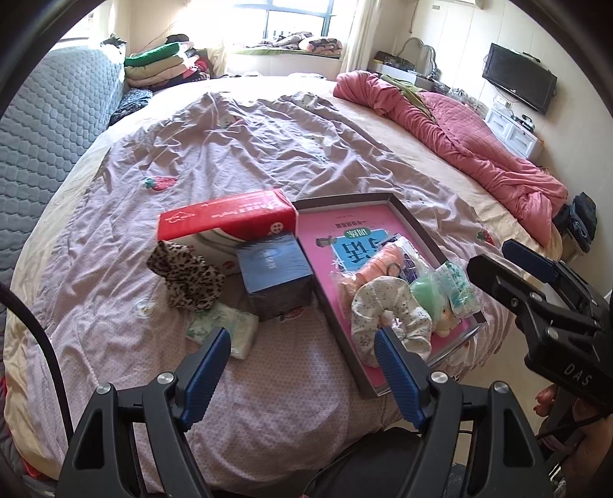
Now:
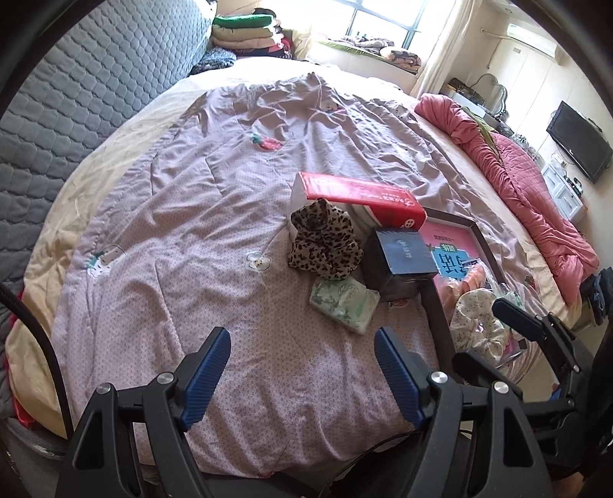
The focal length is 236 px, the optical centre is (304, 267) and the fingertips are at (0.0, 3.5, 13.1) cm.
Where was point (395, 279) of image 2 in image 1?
[257, 297]
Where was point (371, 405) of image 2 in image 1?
[265, 429]
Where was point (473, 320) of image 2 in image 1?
[376, 317]
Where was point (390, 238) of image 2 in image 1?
[252, 252]
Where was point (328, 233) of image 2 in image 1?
[178, 271]
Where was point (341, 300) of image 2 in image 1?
[212, 329]
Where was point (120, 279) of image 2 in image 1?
[58, 347]
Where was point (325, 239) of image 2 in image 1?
[180, 276]
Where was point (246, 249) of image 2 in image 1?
[136, 298]
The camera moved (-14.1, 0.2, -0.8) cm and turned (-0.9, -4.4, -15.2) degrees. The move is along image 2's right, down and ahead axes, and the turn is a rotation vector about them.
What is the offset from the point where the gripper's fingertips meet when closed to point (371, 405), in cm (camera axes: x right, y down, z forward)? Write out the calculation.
In image 1: (265, 429)
Lens distortion: too large to triangulate
Depth by eye ≈ 21.8 cm
Right of the camera ≈ 7.3 cm
Down from the camera ≈ 15.0 cm
From the fingertips = (right, down, depth) − fingertips = (7.3, 15.0, 21.8) − (0.0, 3.5, 13.1) = (7.3, 11.5, 8.7) cm
Between the fingers? no
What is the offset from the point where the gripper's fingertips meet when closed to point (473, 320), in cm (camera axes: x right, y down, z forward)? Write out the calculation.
In image 1: (376, 317)
Lens distortion: too large to triangulate
Depth by eye ≈ 24.3 cm
Right of the camera ≈ 22.0 cm
Down from the camera ≈ 6.8 cm
From the fingertips = (right, down, depth) − fingertips = (22.0, 6.8, 24.3) − (0.0, 3.5, 13.1) = (22.0, 3.3, 11.2) cm
Between the fingers? no
